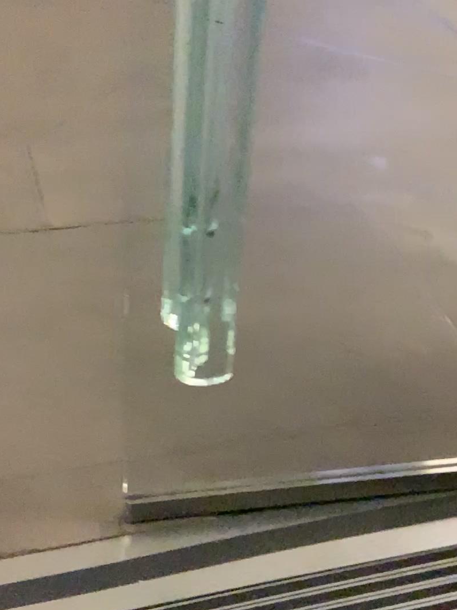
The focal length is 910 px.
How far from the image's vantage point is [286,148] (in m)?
2.87

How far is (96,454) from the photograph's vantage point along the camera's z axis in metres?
1.81

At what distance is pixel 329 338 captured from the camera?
216cm

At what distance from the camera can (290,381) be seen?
2.02m

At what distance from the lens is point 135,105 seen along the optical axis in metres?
3.04

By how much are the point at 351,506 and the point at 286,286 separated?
0.70 metres

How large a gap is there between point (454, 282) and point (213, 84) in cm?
130

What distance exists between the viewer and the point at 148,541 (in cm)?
166

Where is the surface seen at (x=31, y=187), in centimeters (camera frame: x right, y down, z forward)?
(-56, -34, 259)

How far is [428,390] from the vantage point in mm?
2044

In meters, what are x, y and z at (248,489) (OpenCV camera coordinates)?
(0.04, 0.35, 1.76)

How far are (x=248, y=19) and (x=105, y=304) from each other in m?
1.11

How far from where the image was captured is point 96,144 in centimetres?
280

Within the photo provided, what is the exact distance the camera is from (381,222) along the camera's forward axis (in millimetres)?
2576

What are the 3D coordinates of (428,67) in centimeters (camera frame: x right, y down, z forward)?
(75, -90, 346)
